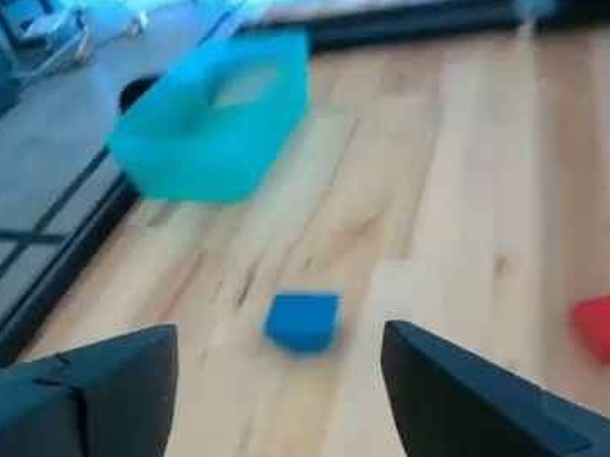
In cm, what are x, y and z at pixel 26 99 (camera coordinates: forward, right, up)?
(345.4, -185.1, 86.6)

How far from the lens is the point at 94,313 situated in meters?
0.38

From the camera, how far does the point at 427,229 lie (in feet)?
1.25

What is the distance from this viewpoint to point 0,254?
2.07 m

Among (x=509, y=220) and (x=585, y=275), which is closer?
(x=585, y=275)

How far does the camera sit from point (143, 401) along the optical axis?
0.08m

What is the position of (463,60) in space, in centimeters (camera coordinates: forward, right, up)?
(55.1, 14.6, 15.9)

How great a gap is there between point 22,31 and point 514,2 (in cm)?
440.5

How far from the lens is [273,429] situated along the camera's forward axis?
283 mm

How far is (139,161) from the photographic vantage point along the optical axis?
1.455 ft

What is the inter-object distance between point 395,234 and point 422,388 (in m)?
0.29

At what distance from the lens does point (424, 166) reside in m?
0.43

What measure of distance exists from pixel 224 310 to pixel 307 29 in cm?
42.7

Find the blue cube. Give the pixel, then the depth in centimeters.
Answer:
(305, 319), 31.1 centimeters

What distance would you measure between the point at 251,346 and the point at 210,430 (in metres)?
0.06

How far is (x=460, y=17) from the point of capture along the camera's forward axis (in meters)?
0.59

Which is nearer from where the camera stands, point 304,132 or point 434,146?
point 434,146

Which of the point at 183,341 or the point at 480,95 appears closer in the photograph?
the point at 183,341
